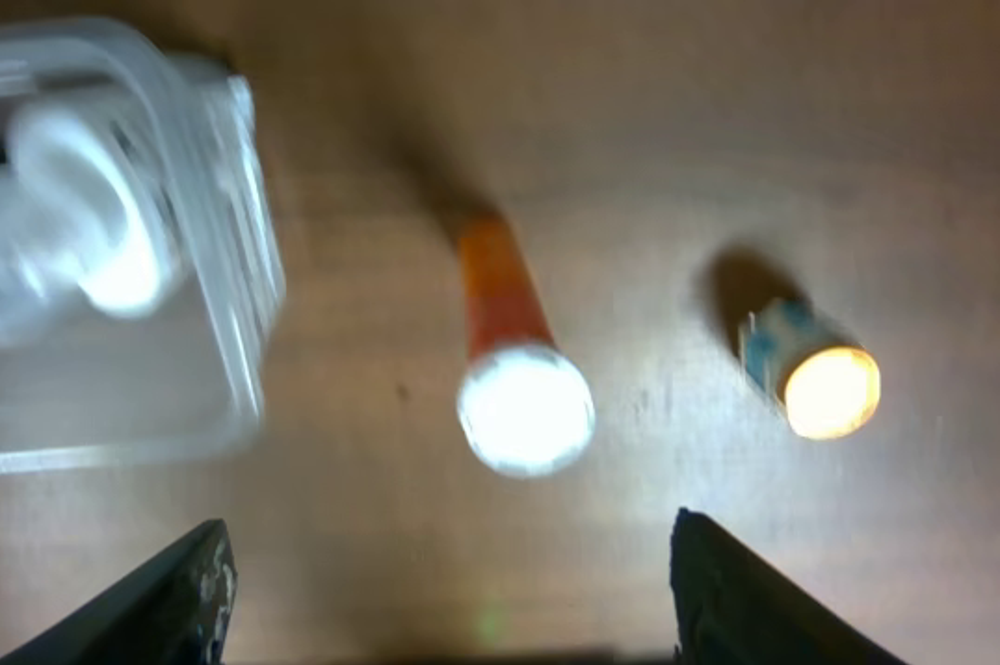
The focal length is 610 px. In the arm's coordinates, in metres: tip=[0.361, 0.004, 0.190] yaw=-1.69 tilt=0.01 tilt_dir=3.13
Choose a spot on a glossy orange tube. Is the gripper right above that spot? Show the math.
Glossy orange tube: at (506, 322)
Spot straight below the gripper: (432, 221)
Error right in the image: about 0.022 m
Error up in the image: about 0.000 m
Image right, in the arm's axes = (cos(yaw), sin(yaw)) = (cos(-1.69), sin(-1.69)) = (-0.119, -0.993)
Image up, in the arm's axes = (-sin(yaw), cos(yaw)) = (0.993, -0.119)
Move = error right * image right + error up * image up = 0.022 * (-0.119, -0.993) + 0.000 * (0.993, -0.119) = (-0.003, -0.022) m
Target = tip + move = (0.361, 0.004) + (-0.003, -0.022) = (0.358, -0.018) m
Length of the move = sqrt((-0.003)^2 + (-0.022)^2) = 0.022 m
Lined up (within 0.02 m)? 0.022 >= 0.02, so no
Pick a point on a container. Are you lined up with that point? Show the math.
Container: at (123, 391)
Spot straight below the gripper: (432, 221)
Error right in the image: about -0.163 m
Error up in the image: about -0.094 m
Image right, in the arm's axes = (cos(yaw), sin(yaw)) = (cos(-1.69), sin(-1.69)) = (-0.119, -0.993)
Image up, in the arm's axes = (-sin(yaw), cos(yaw)) = (0.993, -0.119)
Move = error right * image right + error up * image up = -0.163 * (-0.119, -0.993) + (-0.094) * (0.993, -0.119) = (-0.074, 0.173) m
Target = tip + move = (0.361, 0.004) + (-0.074, 0.173) = (0.287, 0.177) m
Length of the move = sqrt((-0.074)^2 + 0.173^2) = 0.188 m
Lined up (within 0.02 m)? 0.188 >= 0.02, so no
